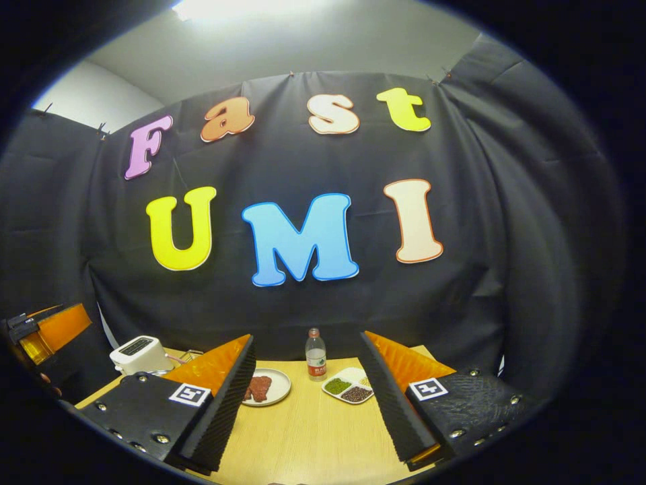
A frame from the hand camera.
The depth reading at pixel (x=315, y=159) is 70 cm.
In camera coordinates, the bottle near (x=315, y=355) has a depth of 55 cm.
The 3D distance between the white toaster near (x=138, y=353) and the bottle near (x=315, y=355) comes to 56 cm.
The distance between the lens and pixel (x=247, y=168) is 69 cm.
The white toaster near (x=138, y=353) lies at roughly 38 cm from the camera.
